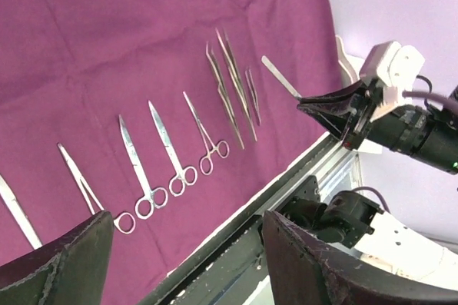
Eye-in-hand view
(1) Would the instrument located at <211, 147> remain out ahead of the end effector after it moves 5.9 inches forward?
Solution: yes
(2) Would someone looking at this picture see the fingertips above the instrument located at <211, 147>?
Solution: no
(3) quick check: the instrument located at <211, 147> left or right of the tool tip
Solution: right
